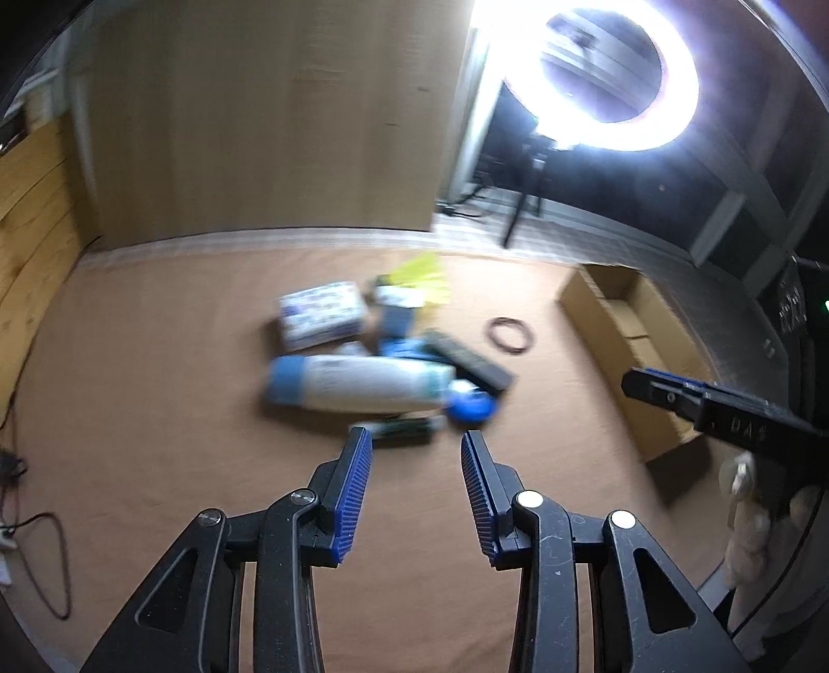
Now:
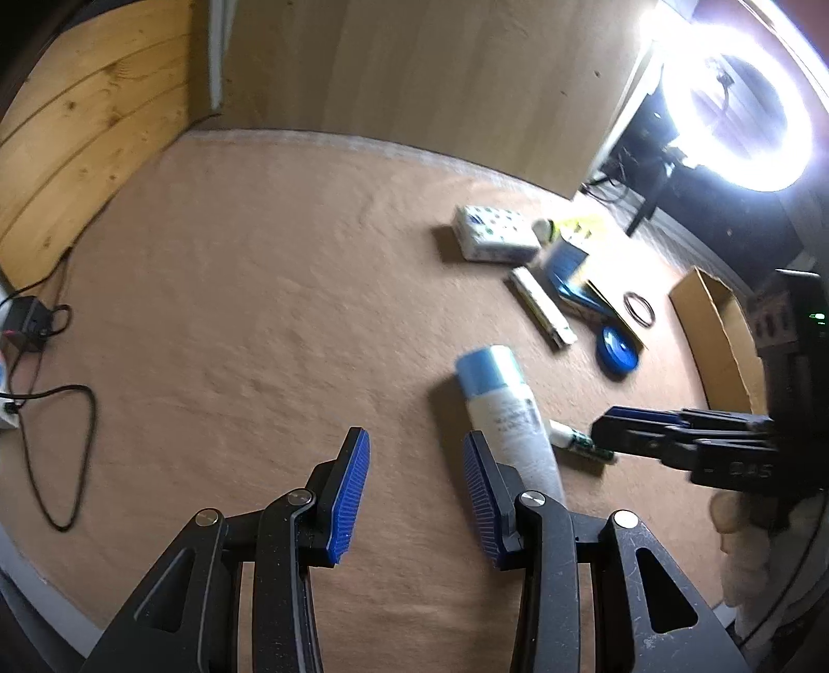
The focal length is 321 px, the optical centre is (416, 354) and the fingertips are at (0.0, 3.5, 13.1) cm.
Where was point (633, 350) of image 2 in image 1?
[489, 392]
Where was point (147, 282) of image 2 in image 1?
[72, 421]
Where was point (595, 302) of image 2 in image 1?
[437, 355]
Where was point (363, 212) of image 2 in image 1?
[210, 324]
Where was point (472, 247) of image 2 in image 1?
[289, 342]
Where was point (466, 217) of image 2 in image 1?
[281, 312]
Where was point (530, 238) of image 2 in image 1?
[355, 309]
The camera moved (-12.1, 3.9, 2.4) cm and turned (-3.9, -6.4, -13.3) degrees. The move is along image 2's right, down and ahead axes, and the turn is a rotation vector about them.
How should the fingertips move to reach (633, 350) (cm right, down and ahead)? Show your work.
In image 1: (489, 392)
Lens distortion: too large to triangulate
Depth by eye ≈ 26.1 cm
Right of the camera ≈ 21.2 cm
Down from the camera ≈ -0.4 cm
From the fingertips = (right, down, depth) − fingertips = (21.2, -0.4, 26.1) − (0.0, 3.5, 13.1) = (21.2, -3.9, 13.0) cm
Between the fingers? no
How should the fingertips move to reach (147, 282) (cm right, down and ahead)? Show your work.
In image 1: (72, 421)
Lens distortion: too large to triangulate
Depth by eye ≈ 19.6 cm
Right of the camera ≈ -22.9 cm
Down from the camera ≈ -6.1 cm
From the fingertips = (right, down, depth) − fingertips = (-22.9, -6.1, 19.6) − (0.0, 3.5, 13.1) = (-22.9, -9.6, 6.5) cm
Between the fingers? no
